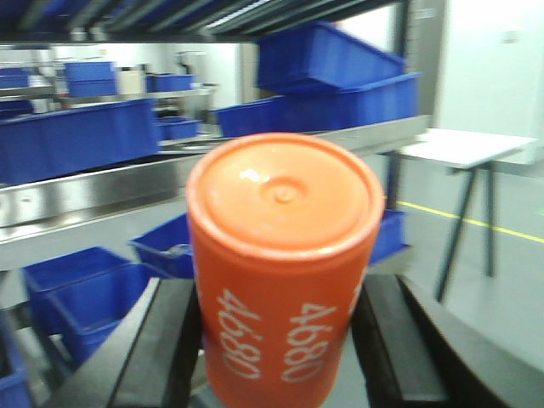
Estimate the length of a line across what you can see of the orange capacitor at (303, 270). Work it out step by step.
Real size ≈ 3.9 cm
Endpoints: (195, 270), (365, 270)
Size in the image = 365 - 195 = 170 px
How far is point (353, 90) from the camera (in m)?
1.298
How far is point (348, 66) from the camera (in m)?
1.379
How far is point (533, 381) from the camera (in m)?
0.071
